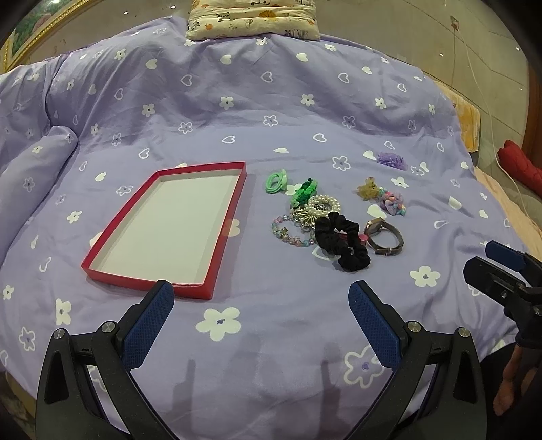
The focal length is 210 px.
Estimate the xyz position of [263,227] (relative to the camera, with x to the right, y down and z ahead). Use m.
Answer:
(0.003, 0.008, 0.299)

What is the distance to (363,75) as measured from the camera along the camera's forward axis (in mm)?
512

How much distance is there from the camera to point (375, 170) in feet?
1.369

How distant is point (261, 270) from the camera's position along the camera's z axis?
0.783 feet

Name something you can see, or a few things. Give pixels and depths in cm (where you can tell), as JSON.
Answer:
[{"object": "red tray", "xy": [225, 216]}, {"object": "patterned pillow", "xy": [254, 17]}, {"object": "yellow bear clip", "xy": [367, 191], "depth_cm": 34.4}, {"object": "pearl bracelet", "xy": [323, 204]}, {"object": "black scrunchie", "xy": [342, 242], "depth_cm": 23.8}, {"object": "red cloth", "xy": [518, 166]}]

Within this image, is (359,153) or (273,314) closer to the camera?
(273,314)

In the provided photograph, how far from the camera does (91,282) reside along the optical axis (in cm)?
22.4

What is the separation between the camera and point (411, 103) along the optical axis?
0.501 m

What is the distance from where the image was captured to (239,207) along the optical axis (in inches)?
13.34

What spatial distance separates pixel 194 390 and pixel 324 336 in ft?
0.409

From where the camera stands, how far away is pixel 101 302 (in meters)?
0.203

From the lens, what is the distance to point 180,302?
20.1 cm

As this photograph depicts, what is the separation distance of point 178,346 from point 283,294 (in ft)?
0.390

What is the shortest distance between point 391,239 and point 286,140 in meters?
0.365

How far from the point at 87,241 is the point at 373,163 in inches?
24.33

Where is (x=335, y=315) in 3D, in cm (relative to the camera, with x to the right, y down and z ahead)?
(7.1, 9.0, 17.9)

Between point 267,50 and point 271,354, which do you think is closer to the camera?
point 271,354

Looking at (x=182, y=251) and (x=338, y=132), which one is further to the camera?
(x=338, y=132)
